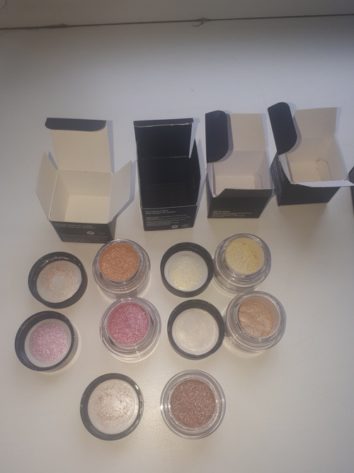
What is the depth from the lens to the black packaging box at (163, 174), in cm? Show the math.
Edge pixels: (165, 119), (173, 229)
True size across the line of sight: about 7.5 cm
Size in pixels = sqrt((173 - 165)^2 + (229 - 119)^2) = 110 px
Focal length: about 370 px
Distance from the camera = focal length * true size / size in pixels = 370 * 7.5 / 110 = 25.2 cm
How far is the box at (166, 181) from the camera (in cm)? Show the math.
Edge pixels: (164, 119), (173, 229)
True size across the line of sight: about 7.5 cm
Size in pixels = sqrt((173 - 164)^2 + (229 - 119)^2) = 110 px
Distance from the camera = focal length * true size / size in pixels = 370 * 7.5 / 110 = 25.2 cm
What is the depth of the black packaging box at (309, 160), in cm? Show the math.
Edge pixels: (282, 101), (282, 206)
True size across the line of sight: about 7.4 cm
Size in pixels = 206 - 101 = 105 px
Distance from the camera = focal length * true size / size in pixels = 370 * 7.4 / 105 = 26.1 cm
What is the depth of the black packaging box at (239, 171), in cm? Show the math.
Edge pixels: (238, 113), (240, 218)
True size across the line of sight: about 7.3 cm
Size in pixels = sqrt((240 - 238)^2 + (218 - 113)^2) = 105 px
Distance from the camera = focal length * true size / size in pixels = 370 * 7.3 / 105 = 25.7 cm
